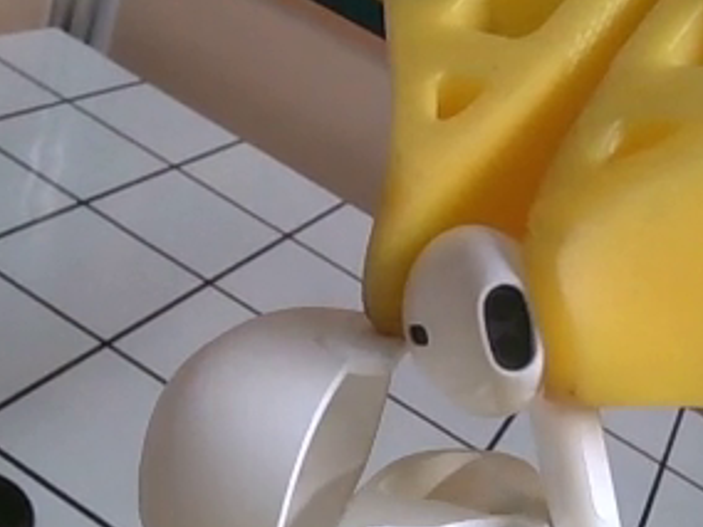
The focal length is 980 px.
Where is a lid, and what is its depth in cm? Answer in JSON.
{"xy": [266, 421], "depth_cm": 7.4}
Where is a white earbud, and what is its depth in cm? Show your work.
Position in the image: (474, 342)
Opposite edges: (447, 233), (491, 413)
Span in the image = √((491 − 447)² + (413 − 233)²) = 185 px
Real span ≈ 1.4 cm
Distance from the camera = focal length × real span / span in the image = 980 × 1.4 / 185 = 7.4 cm
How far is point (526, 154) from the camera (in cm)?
8.4
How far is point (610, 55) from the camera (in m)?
0.09
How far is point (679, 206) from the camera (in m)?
0.07
